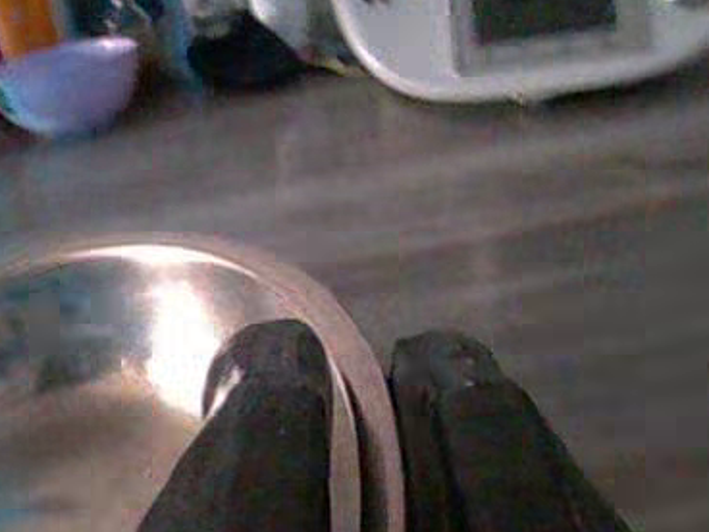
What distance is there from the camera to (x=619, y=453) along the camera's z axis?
0.216m

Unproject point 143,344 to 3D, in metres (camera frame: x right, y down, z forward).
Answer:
(-0.047, 0.017, 0.168)

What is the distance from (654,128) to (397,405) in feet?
1.248

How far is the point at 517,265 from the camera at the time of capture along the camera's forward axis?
0.318 meters

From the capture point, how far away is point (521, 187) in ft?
1.268

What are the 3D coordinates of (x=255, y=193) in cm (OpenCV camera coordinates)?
(-5.6, -4.0, 43.6)

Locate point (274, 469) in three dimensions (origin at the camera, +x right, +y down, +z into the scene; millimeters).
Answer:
(-7, 18, 67)

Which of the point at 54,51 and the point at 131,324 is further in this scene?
the point at 54,51

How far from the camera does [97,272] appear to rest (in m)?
0.168

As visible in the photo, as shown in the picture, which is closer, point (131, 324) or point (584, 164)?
point (131, 324)

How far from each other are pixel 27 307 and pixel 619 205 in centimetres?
26.5

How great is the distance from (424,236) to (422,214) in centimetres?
2.4

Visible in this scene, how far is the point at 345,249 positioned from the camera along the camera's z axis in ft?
1.161

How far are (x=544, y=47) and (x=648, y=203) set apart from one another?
0.602 ft

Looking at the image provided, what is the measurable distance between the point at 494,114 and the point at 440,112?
0.036 metres

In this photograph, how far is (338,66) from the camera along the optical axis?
0.642 m

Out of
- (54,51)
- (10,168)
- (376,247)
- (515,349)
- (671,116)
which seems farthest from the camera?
(54,51)

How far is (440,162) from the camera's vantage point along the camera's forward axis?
0.433m

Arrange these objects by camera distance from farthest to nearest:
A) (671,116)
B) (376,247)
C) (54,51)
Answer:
(54,51)
(671,116)
(376,247)

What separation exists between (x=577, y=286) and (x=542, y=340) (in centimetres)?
3.9

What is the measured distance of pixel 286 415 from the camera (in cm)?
7.4

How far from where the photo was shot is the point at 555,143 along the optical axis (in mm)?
432

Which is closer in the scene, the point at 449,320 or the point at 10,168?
the point at 449,320
